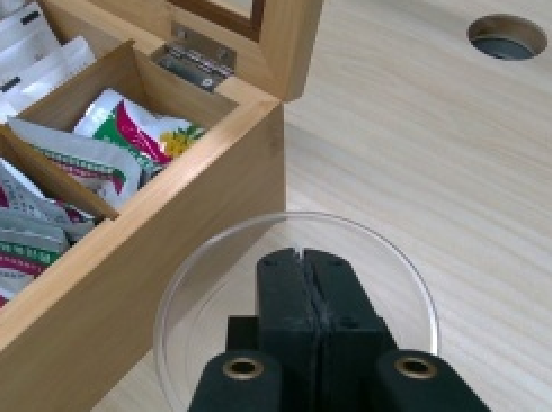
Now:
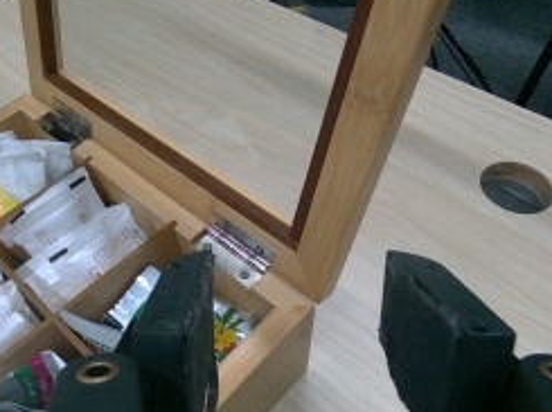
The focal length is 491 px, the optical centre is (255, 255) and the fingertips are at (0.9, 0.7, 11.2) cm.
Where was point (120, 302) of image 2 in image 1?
[80, 123]
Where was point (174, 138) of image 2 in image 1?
out of view
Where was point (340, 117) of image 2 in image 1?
out of view
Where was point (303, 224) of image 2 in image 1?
[261, 9]
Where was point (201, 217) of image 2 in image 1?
[161, 35]
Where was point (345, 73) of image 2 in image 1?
out of view
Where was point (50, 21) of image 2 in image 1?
out of view
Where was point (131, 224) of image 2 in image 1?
[89, 58]
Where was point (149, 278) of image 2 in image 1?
[109, 100]
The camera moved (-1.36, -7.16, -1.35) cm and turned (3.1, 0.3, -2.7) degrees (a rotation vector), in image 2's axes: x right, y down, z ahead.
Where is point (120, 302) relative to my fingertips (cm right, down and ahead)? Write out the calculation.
In image 1: (80, 123)
Lens distortion: small
Corrected for the turn = (80, 123) rotated by (-3.1, -0.3, 2.7) degrees = (85, 143)
Shift in y = 143 - 302 = -159 px
Pixels from centre = 143 - 255 = -112 px
Depth = (focal length * move down - pixels from centre * move ahead) / shift = (491 * (-7.16) - (-112) * (-1.35)) / (-159) = (-3515.56 - 151.2) / (-159) = -3666.76 / (-159) = 23.1 cm
Right of the camera = (x - centre x) * depth / focal length = (120 - 255) * 23.1 / 491 = -6.4 cm
Down from the camera = (y - centre y) * depth / focal length = (302 - 255) * 23.1 / 491 = 2.2 cm
From the fingertips = (right, down, depth) - fingertips = (-6.4, 2.2, 23.1) - (0.9, 0.7, 11.2) = (-7.3, 1.5, 11.9) cm
Between the fingers? no
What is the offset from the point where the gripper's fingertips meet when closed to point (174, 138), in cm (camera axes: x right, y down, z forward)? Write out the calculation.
In image 1: out of view, so can't triangulate
Estimated depth ≈ 24.0 cm
Right of the camera = (x - centre x) * depth / focal length = (174 - 255) * 24.0 / 491 = -4.0 cm
Down from the camera = (y - centre y) * depth / focal length = (138 - 255) * 24.0 / 491 = -5.7 cm
From the fingertips = (right, down, depth) - fingertips = (-4.0, -5.7, 24.0) - (0.9, 0.7, 11.2) = (-4.9, -6.4, 12.8) cm
Between the fingers? no
